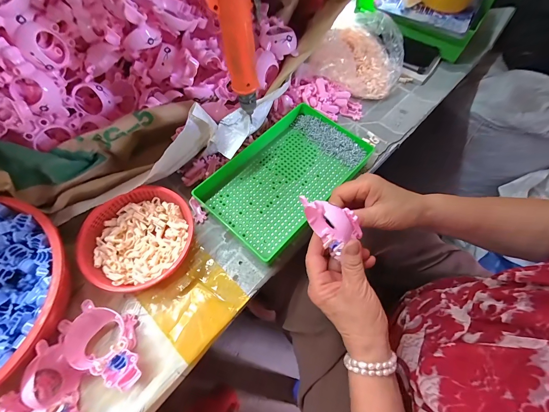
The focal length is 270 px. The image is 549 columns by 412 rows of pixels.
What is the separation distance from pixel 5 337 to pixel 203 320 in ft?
0.621

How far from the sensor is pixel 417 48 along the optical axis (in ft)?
1.806

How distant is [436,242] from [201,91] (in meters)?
0.462

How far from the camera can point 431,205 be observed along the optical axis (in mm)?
333

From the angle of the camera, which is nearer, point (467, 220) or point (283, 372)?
point (467, 220)

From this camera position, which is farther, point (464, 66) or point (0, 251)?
point (464, 66)

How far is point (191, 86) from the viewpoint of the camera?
1.400ft

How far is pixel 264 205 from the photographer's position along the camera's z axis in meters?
0.403

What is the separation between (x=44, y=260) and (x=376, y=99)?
549 mm

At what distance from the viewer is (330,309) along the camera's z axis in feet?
0.947

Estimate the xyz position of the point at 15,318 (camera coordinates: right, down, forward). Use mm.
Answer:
(-264, 115, 279)

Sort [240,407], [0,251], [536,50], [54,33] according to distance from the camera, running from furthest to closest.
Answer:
[240,407] → [536,50] → [54,33] → [0,251]

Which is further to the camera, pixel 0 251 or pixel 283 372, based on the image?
pixel 283 372

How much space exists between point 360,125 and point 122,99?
0.406 m

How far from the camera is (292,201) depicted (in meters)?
0.406

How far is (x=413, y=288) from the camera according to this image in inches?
17.24

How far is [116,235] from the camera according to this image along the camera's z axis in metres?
0.363

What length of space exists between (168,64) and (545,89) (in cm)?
74.1

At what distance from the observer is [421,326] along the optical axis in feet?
1.132

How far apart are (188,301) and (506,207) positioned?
1.407 ft

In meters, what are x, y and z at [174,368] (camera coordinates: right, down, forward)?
(-0.116, 0.189, 0.318)

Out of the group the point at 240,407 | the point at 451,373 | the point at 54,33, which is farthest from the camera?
the point at 240,407

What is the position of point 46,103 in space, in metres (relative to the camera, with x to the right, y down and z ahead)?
(-0.312, -0.140, 0.375)
